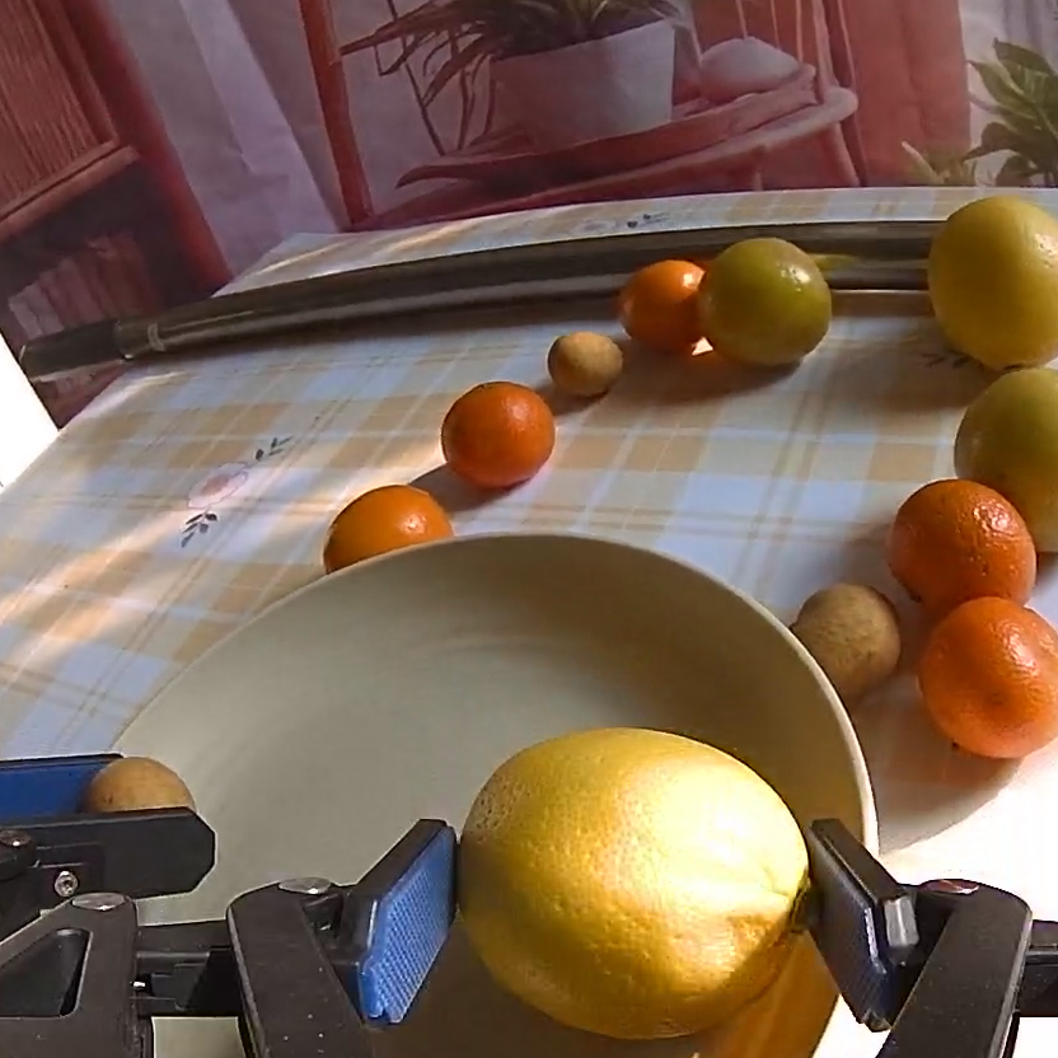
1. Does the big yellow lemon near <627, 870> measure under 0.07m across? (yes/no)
yes
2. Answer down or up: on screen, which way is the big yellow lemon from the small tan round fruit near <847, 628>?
down
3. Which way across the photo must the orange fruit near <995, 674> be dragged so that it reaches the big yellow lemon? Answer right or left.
left
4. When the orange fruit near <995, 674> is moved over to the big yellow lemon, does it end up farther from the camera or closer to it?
closer
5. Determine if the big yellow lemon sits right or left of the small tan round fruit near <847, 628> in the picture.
left
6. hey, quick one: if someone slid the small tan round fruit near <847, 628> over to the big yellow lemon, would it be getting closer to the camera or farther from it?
closer
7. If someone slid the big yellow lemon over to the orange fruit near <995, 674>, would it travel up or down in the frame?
up
